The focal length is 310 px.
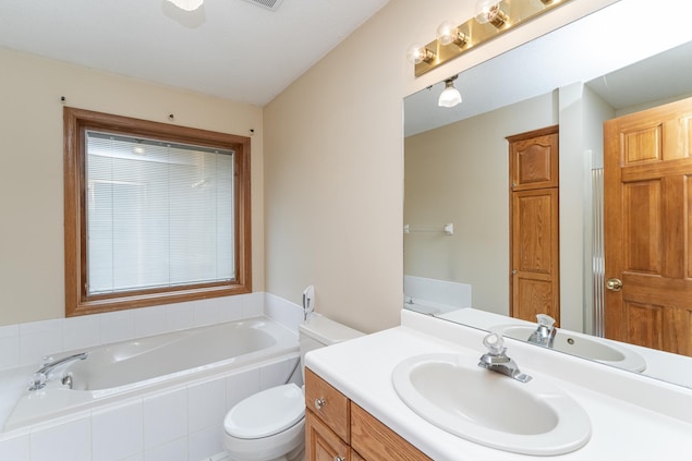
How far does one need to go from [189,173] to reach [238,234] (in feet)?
2.21

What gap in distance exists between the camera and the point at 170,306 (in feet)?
7.97

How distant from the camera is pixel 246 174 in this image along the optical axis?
110 inches

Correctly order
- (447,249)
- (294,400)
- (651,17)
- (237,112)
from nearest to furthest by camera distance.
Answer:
(651,17), (447,249), (294,400), (237,112)

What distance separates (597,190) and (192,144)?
9.13 ft

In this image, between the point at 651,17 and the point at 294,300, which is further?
the point at 294,300

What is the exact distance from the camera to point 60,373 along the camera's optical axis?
1757 millimetres

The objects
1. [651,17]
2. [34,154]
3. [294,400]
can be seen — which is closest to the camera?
[651,17]

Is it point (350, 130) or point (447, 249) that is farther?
point (350, 130)

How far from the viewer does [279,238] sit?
102 inches

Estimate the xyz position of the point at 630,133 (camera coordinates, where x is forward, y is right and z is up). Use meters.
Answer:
(0.84, 0.78, 0.27)

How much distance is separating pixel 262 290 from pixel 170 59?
6.35 ft

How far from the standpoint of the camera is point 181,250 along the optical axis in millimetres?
2607

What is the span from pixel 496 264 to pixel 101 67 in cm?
275

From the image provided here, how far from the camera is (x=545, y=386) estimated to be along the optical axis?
2.83 feet

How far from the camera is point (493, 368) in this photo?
952mm

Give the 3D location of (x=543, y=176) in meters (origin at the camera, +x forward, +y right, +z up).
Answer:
(1.03, 0.67, 0.18)

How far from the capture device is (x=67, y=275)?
2061mm

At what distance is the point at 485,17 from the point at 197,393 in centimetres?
223

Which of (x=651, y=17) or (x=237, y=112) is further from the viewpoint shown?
(x=237, y=112)

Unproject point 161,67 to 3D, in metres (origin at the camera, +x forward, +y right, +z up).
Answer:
(2.10, -1.27, 1.13)

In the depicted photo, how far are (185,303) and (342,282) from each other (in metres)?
1.46

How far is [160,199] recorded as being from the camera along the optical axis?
2504 millimetres
